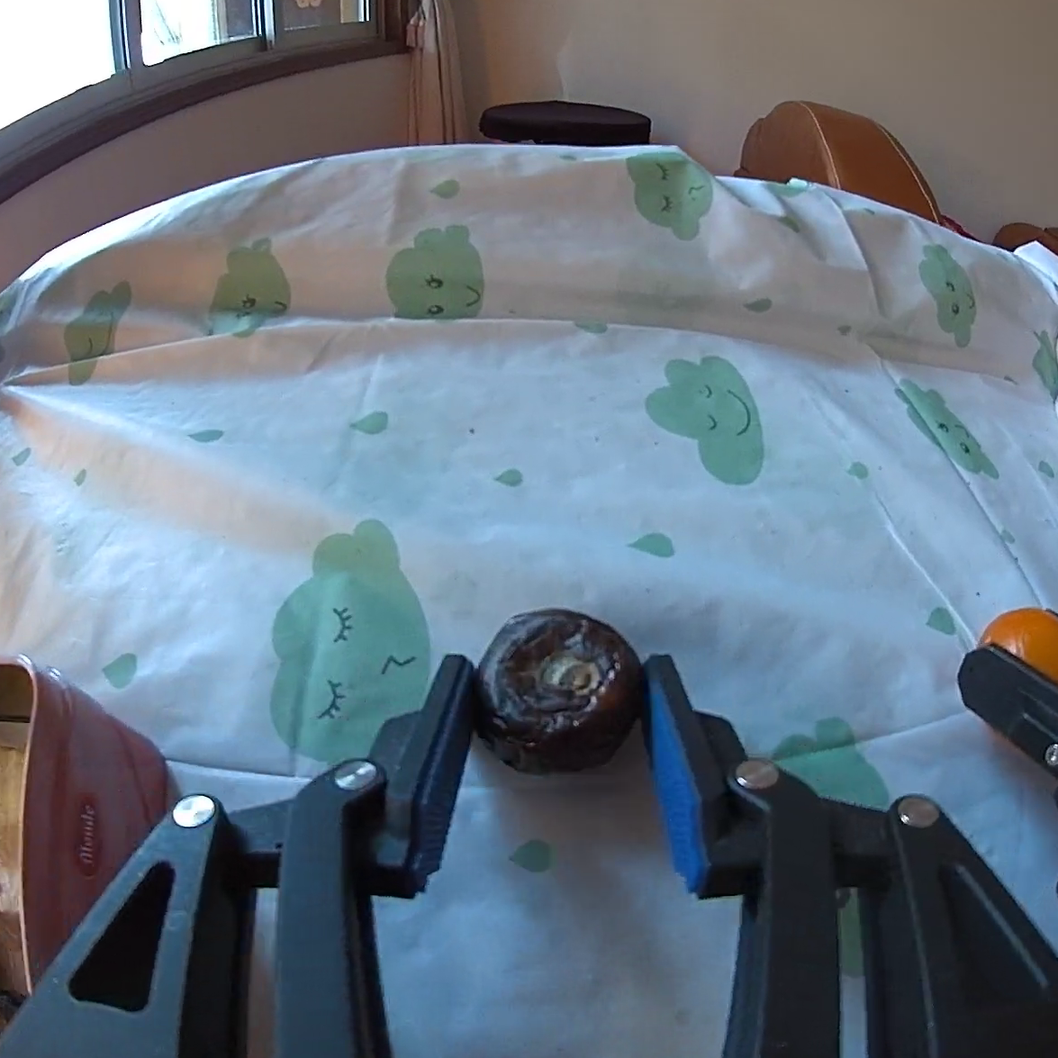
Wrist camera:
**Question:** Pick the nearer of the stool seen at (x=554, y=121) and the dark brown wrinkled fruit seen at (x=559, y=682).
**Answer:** The dark brown wrinkled fruit, it seems.

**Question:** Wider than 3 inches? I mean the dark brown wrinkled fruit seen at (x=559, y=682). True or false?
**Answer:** False.

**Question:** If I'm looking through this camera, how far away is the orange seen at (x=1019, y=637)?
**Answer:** It's roughly 10.2 centimeters from the lens.

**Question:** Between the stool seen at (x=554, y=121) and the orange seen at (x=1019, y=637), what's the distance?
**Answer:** Roughly 192.1 centimeters.

